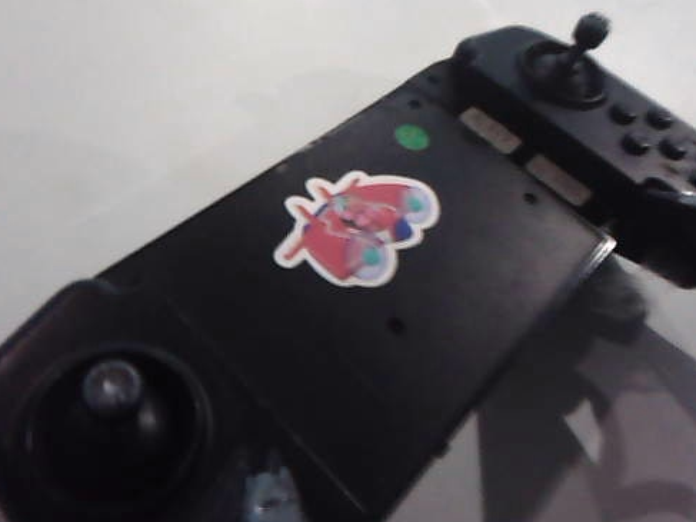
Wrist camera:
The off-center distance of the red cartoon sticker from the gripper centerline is 0.02 m to the right.
